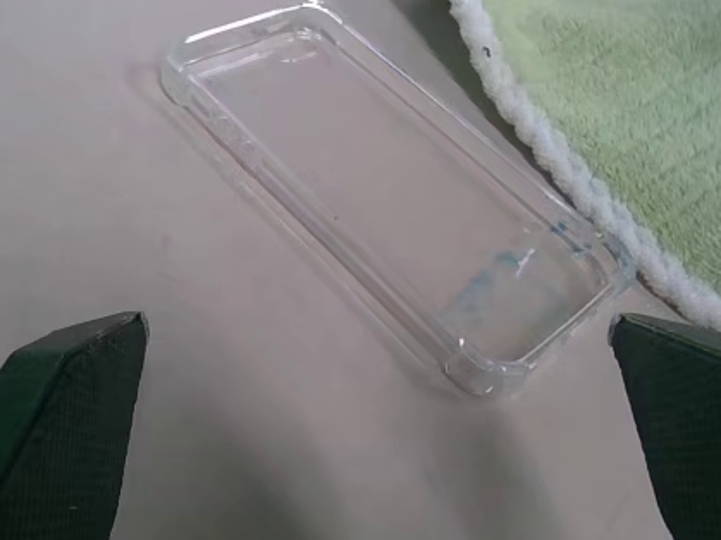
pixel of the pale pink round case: Pale pink round case not found
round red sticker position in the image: Round red sticker not found
the spot at pixel (197, 300) depth: 5.2 inches
camera-to-case at pixel (394, 200) distance: 6.6 inches
